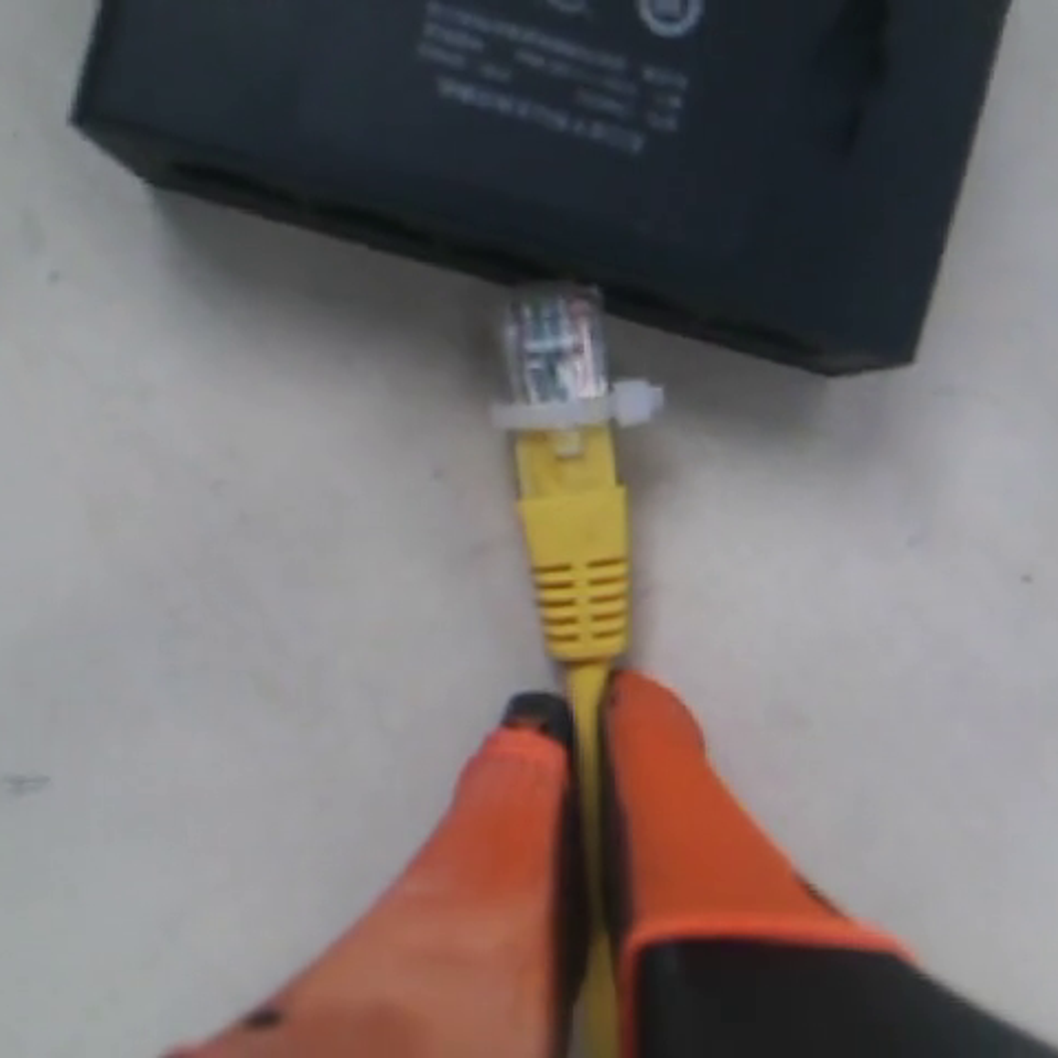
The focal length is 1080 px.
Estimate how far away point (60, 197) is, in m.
0.118
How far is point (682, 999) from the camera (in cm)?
6.3
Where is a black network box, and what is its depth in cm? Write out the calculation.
Location: (743, 166)
Edges: (162, 186), (959, 186)
Size in the image = 959 - 162 = 797 px
True size ≈ 8.0 cm
Depth = focal length * true size / size in the image = 1080 * 8.0 / 797 = 10.8 cm
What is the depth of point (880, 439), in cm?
12.9
